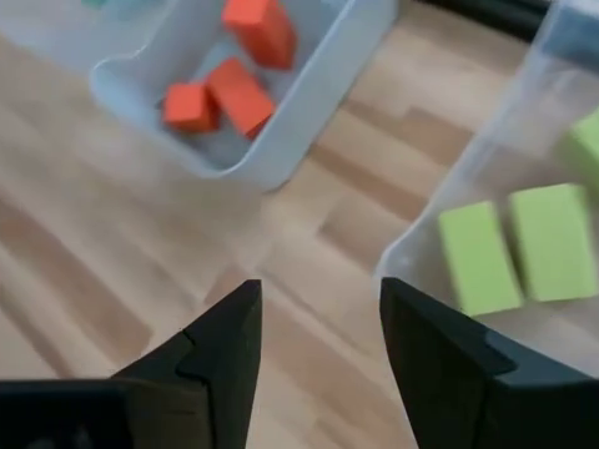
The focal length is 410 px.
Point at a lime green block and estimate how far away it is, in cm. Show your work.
Location: (476, 250)
Edges: (462, 208), (494, 311)
Size in the image = √((494 − 462)² + (311 − 208)²) = 108 px
True size ≈ 6.0 cm
Depth = focal length × true size / size in the image = 410 × 6.0 / 108 = 22.8 cm
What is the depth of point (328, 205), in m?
0.296
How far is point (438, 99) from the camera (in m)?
0.283
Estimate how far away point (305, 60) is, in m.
0.316
